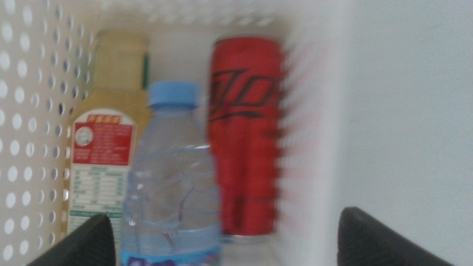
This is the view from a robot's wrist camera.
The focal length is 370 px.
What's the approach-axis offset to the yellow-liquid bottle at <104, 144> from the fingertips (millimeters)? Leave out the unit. 142
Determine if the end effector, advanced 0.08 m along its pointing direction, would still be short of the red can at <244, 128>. Yes
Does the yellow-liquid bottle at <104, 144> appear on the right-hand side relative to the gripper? No
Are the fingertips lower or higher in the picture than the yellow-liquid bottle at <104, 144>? Lower
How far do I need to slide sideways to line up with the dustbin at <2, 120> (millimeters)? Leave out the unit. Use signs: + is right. -119
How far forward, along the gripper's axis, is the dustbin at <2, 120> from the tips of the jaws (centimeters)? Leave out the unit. 9.3
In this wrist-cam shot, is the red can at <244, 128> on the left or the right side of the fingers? right
